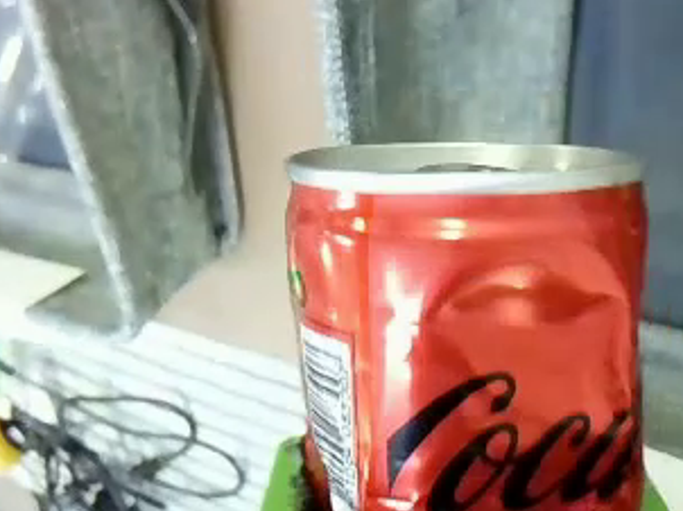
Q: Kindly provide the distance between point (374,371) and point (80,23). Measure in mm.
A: Around 207mm
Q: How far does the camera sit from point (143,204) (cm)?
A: Around 31.6cm
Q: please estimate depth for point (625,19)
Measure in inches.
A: Around 9.7in
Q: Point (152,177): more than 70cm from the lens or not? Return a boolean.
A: False
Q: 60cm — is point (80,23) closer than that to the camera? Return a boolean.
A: True
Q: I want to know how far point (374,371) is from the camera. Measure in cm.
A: Around 10.0cm
